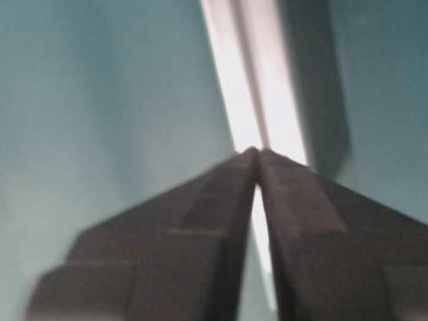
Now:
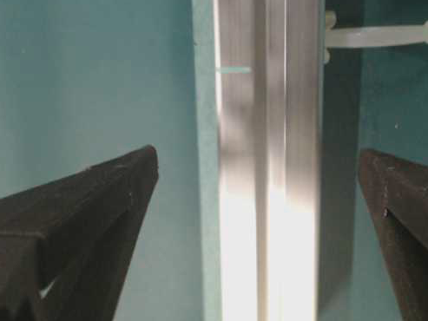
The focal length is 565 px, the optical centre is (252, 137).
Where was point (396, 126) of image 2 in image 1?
[361, 20]
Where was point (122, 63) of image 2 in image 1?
[147, 8]
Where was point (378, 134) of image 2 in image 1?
[348, 29]
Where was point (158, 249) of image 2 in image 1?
[199, 150]
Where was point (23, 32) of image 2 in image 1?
out of view
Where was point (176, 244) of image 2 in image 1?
[212, 144]
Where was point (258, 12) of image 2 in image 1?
out of view
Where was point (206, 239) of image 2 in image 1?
[233, 136]
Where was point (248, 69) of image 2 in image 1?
out of view
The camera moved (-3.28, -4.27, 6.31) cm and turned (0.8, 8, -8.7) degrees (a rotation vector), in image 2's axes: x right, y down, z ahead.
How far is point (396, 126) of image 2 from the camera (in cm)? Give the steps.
In image 1: (361, 20)
Lens distortion: small
With the camera's turn undone = (361, 20) rotated by (-0.8, -8, 8.7) degrees = (296, 42)
Parallax in x = 296 - 396 = -100 px
Pixels from centre = 296 - 252 = 44 px
Depth = (focal length * move right - pixels from centre * move ahead) / parallax = (565 * (-3.28) - 44 * 6.31) / (-100) = (-1853.2 - 277.64) / (-100) = -2130.84 / (-100) = 21.3 cm
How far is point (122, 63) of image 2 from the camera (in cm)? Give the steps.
In image 1: (147, 8)
Lens distortion: small
With the camera's turn undone = (147, 8) rotated by (-0.8, -8, 8.7) degrees = (85, -9)
Parallax in y = -9 - 63 = -72 px
Pixels from centre = -9 - 137 = -146 px
Depth = (focal length * move down - pixels from centre * move ahead) / parallax = (565 * (-4.27) - (-146) * 6.31) / (-72) = (-2412.55 - (-921.26)) / (-72) = -1491.29 / (-72) = 20.7 cm
